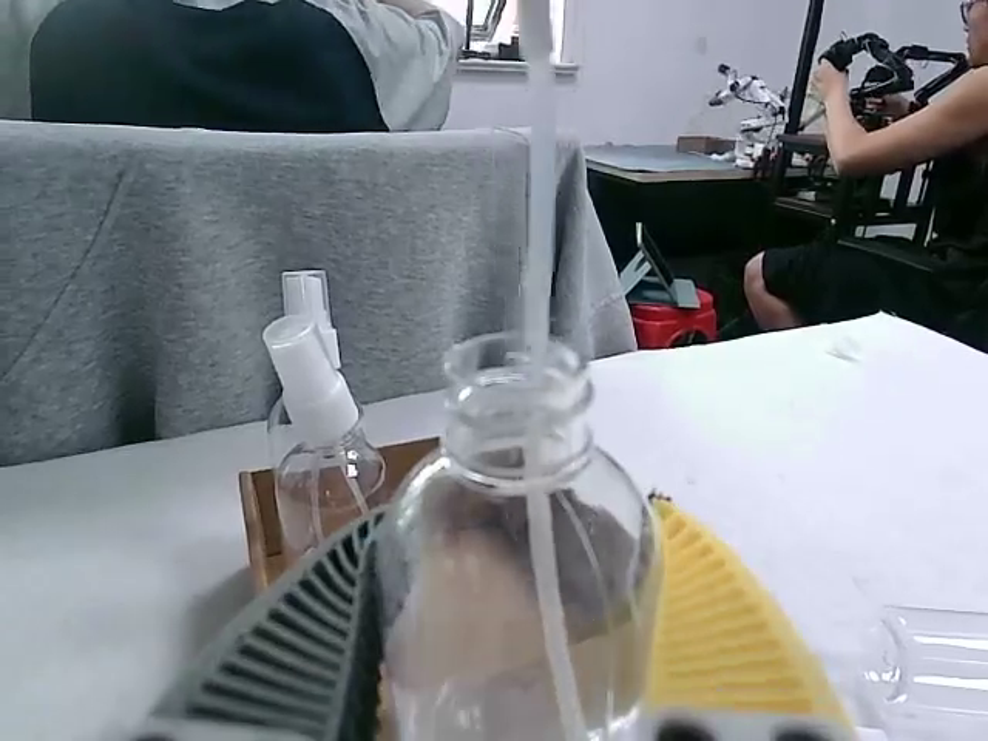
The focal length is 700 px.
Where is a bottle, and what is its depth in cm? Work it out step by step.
Position in the image: (471, 667)
Opposite edges: (377, 537), (656, 537)
Span in the image = 656 - 377 = 279 px
True span ≈ 4.3 cm
Distance = focal length · true span / span in the image = 700 · 4.3 / 279 = 10.8 cm
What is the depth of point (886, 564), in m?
0.410
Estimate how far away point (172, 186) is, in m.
0.470
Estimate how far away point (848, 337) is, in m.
0.716
